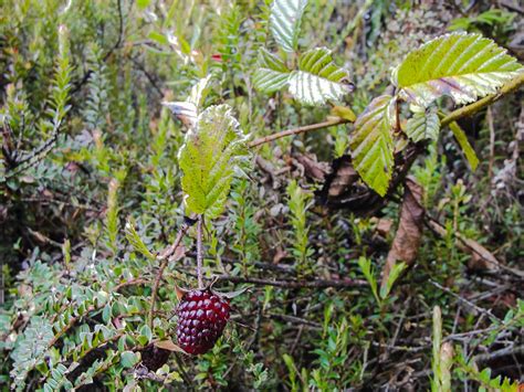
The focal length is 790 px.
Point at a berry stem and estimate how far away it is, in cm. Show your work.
Location: (163, 267)
Edges: (149, 326), (182, 224)
Apparent span = sqrt((182 - 149)**2 + (326 - 224)**2) = 107 px
True span ~ 4.0 cm
Depth = focal length * true span / apparent span = 790 * 4.0 / 107 = 29.5 cm
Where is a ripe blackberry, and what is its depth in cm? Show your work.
Location: (200, 320)
Edges: (191, 353), (209, 289)
Apparent span = sqrt((209 - 191)**2 + (353 - 289)**2) = 66 px
True span ~ 2.3 cm
Depth = focal length * true span / apparent span = 790 * 2.3 / 66 = 27.5 cm
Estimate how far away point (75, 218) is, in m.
0.428
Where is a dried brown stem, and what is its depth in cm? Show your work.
Location: (295, 283)
Edges: (218, 279), (366, 285)
Apparent span = sqrt((366 - 218)**2 + (285 - 279)**2) = 148 px
True span ~ 6.9 cm
Depth = focal length * true span / apparent span = 790 * 6.9 / 148 = 36.8 cm
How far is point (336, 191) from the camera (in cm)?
36.5
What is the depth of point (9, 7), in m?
0.463
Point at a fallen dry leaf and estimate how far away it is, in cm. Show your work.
Location: (407, 229)
Edges: (383, 285), (418, 184)
Apparent span = sqrt((418 - 383)**2 + (285 - 184)**2) = 107 px
True span ~ 4.9 cm
Depth = focal length * true span / apparent span = 790 * 4.9 / 107 = 36.2 cm
